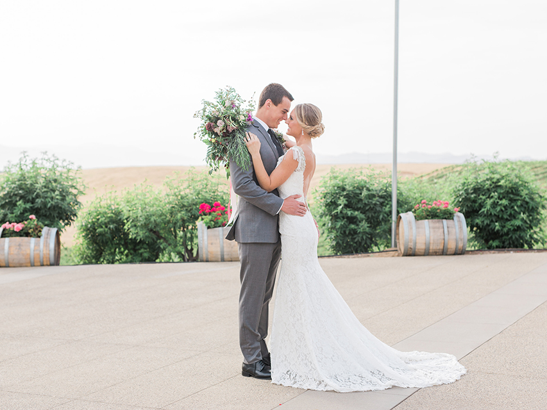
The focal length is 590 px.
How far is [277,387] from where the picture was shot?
11.7ft

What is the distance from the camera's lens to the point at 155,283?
796 cm

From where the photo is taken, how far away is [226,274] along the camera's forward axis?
335 inches

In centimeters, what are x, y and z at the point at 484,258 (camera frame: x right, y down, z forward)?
(341, 86, 949)

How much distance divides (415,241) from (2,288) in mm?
6302

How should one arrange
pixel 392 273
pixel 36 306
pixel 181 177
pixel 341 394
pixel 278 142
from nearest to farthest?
pixel 341 394 < pixel 278 142 < pixel 36 306 < pixel 392 273 < pixel 181 177

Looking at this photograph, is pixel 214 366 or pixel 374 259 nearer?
pixel 214 366

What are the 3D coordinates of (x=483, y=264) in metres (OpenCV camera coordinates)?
(3.14, 0.90, 8.80)

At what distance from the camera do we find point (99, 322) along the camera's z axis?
18.5 feet

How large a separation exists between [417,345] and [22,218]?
8.26 m

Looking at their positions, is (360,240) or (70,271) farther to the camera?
(360,240)

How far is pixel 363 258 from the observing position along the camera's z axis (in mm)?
10055

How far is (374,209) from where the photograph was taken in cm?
1153

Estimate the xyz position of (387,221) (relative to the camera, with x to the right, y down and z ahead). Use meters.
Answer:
(2.24, 0.32, 11.61)

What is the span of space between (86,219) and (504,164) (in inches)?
319

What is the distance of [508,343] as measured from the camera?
14.6ft

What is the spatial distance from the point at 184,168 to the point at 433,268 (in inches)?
2098

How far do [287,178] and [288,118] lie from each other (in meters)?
0.42

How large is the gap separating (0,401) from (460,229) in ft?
26.3

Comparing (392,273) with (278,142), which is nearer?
(278,142)

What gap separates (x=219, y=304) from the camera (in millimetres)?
6370

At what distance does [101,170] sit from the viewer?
5570 cm

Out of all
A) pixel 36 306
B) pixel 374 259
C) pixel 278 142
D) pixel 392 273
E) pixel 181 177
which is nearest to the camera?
pixel 278 142
